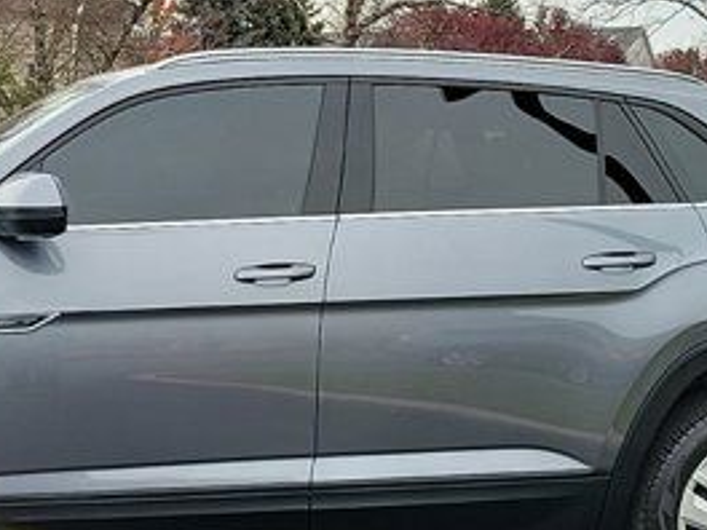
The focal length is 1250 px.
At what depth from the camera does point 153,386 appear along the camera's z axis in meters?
3.34

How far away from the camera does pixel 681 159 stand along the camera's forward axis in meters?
3.94

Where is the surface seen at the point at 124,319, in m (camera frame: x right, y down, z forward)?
(-0.61, 0.15, 3.31)

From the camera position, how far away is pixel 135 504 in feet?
11.1

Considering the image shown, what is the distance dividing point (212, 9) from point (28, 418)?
4238 centimetres

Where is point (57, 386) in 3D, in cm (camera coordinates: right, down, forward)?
(-79, 33, 328)

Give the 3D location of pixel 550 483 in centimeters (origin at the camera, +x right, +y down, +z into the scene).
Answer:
(56, 63, 367)

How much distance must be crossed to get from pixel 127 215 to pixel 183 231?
0.55 feet

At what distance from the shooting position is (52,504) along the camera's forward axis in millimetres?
3326

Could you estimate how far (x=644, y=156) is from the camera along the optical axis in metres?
3.90

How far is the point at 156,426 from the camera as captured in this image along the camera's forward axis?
3.38 m

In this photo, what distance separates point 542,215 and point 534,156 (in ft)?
0.68

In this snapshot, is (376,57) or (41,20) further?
(41,20)

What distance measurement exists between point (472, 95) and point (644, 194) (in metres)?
0.59

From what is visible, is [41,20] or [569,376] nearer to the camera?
[569,376]

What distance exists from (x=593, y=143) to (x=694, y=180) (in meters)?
0.33

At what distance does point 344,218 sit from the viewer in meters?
3.56

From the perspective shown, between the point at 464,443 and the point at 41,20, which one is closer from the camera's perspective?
the point at 464,443

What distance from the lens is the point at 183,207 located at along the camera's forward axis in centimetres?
349

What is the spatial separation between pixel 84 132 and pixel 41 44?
31724 mm

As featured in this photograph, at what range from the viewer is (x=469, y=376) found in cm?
357
